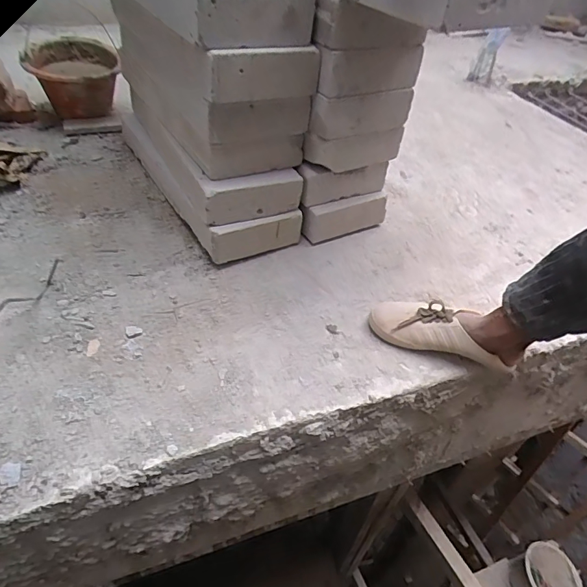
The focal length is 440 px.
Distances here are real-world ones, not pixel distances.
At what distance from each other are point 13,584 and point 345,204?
906mm

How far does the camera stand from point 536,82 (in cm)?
216.6

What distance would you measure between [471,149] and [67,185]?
1228 millimetres

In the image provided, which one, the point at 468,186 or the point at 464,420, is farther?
the point at 468,186

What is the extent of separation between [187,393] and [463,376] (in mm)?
480

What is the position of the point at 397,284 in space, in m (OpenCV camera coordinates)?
(0.214, -0.018, 0.910)

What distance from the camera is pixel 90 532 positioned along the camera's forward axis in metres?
0.68

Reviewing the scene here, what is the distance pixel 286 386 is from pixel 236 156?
432 millimetres

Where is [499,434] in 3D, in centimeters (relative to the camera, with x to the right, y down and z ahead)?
(51.1, 34.8, 110.0)

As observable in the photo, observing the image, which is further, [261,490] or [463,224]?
[463,224]

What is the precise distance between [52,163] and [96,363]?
723mm

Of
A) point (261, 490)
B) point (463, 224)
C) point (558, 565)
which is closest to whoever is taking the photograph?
point (261, 490)

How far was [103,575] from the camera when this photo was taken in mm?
822

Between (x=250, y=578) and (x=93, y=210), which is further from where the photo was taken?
(x=250, y=578)

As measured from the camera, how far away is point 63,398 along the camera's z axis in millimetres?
681

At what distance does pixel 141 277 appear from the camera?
2.889 feet

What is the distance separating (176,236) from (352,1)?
1.838ft

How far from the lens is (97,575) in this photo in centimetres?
80.5

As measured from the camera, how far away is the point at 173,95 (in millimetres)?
832

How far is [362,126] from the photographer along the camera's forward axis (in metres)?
0.86

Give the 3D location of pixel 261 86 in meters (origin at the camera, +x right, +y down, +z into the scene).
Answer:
(-0.054, -0.346, 0.742)

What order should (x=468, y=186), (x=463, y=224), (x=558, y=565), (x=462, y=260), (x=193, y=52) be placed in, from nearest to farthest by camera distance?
(x=193, y=52)
(x=462, y=260)
(x=463, y=224)
(x=468, y=186)
(x=558, y=565)

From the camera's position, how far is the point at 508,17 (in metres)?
0.59
